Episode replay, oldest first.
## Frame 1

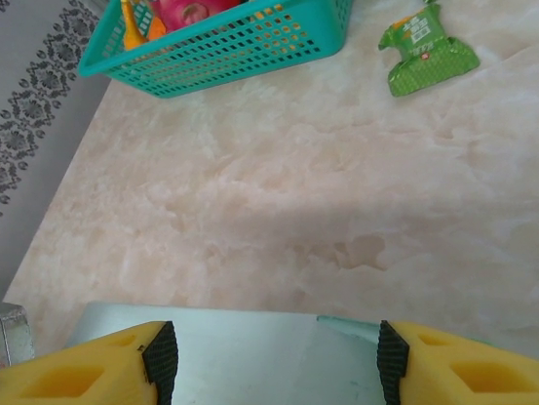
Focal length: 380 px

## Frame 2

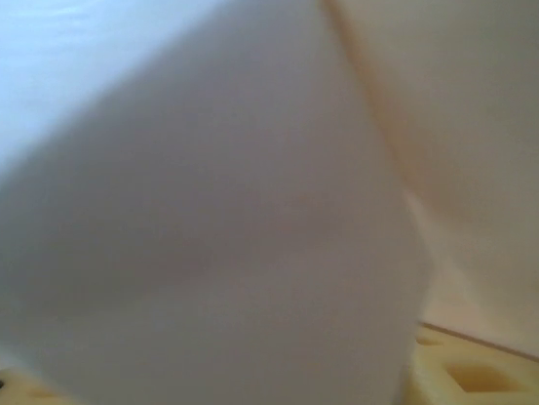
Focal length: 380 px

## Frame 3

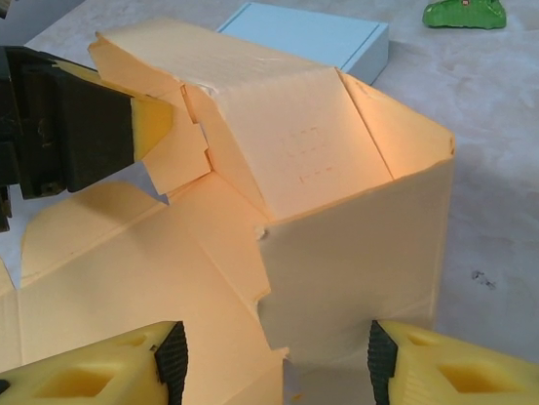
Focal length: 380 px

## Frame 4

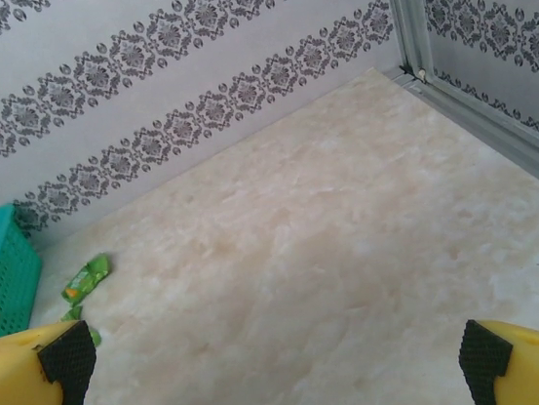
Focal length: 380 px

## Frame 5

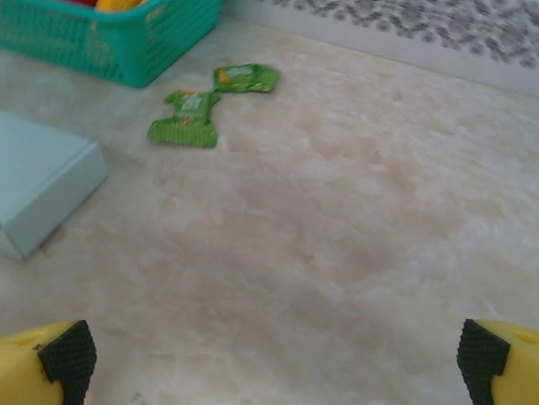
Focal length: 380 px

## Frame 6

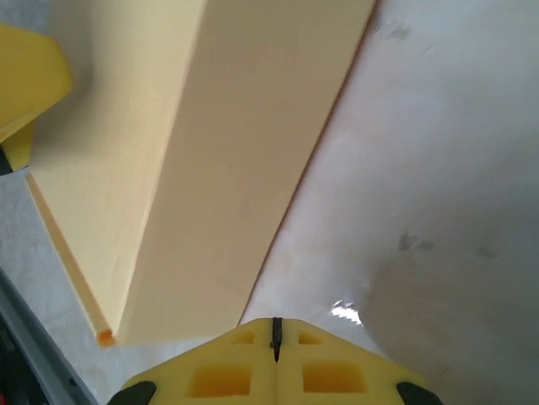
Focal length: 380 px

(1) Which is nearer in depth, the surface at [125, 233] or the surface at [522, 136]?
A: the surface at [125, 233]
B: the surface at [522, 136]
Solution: B
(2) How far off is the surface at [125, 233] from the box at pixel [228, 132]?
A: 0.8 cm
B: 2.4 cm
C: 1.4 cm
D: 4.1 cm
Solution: D
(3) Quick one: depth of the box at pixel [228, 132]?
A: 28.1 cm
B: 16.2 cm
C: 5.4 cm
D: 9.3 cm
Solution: D
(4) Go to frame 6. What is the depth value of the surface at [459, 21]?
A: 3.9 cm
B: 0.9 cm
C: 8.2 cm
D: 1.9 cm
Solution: C
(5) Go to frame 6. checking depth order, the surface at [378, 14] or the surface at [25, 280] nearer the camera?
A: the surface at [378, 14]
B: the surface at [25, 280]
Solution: A
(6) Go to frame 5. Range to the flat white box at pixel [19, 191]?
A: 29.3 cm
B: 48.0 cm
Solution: A
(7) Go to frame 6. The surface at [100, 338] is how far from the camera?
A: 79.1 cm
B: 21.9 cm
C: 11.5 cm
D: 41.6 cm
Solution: C
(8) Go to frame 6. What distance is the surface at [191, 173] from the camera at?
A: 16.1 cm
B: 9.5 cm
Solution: B
